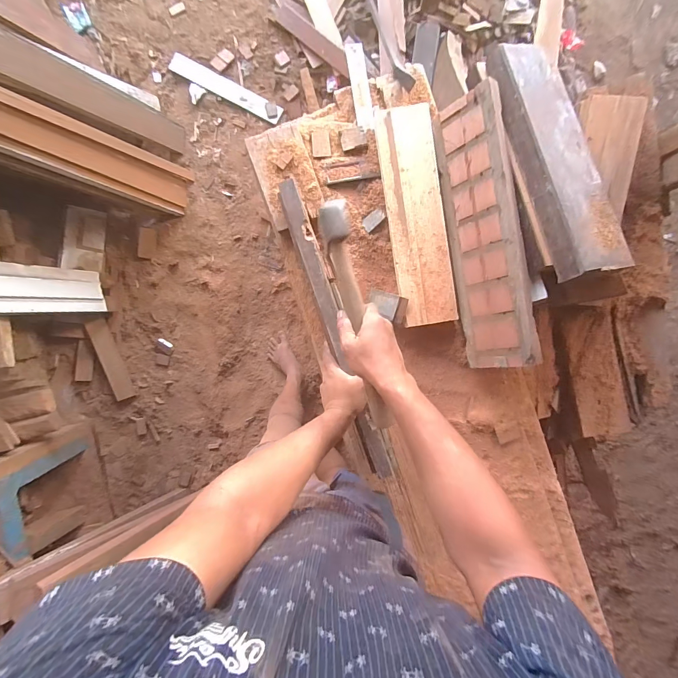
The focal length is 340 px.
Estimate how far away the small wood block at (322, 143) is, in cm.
72.9
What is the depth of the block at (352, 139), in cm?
71.8
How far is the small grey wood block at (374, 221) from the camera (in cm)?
72.1
